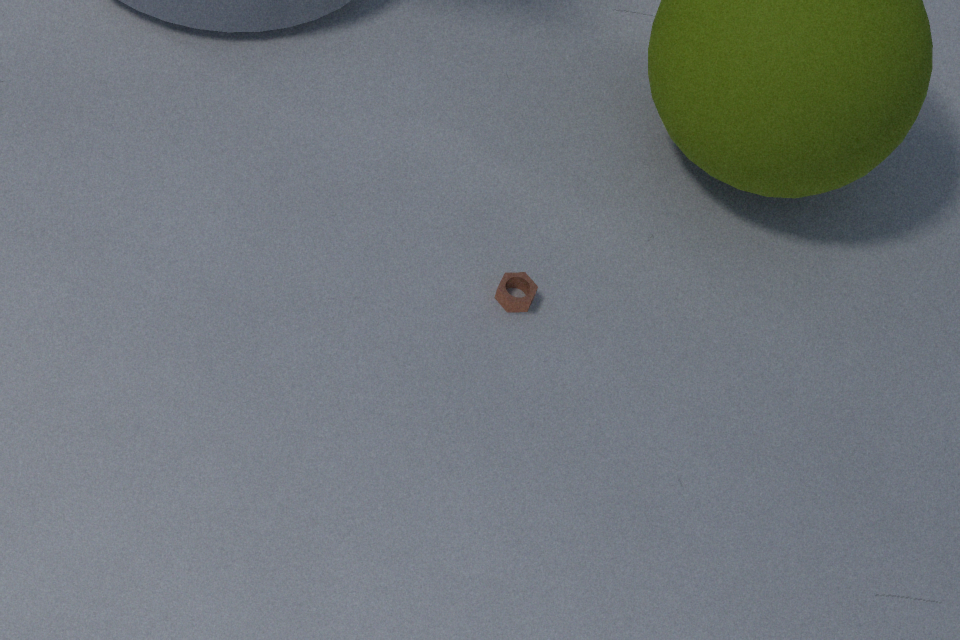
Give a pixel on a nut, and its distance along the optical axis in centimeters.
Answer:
(517,283), 40.1 centimeters

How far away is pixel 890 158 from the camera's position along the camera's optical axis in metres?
0.453

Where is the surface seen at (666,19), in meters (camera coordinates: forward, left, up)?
(0.405, -0.050, 0.081)

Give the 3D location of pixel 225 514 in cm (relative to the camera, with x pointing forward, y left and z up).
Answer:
(35.2, 6.0, -4.6)

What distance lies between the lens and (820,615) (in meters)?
0.364

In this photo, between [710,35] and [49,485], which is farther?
[710,35]

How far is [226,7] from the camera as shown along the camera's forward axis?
42.3 centimetres

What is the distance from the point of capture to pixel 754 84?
0.384 meters

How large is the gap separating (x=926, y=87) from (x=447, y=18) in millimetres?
143

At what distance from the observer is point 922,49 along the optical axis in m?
0.395

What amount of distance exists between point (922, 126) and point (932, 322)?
7.5cm

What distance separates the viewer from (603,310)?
404 mm

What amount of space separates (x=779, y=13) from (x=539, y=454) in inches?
5.03

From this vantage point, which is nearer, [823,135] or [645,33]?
[823,135]

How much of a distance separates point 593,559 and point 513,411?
0.144 feet

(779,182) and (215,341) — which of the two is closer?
(215,341)

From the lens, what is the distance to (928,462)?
15.51 inches

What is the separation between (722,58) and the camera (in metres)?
0.387
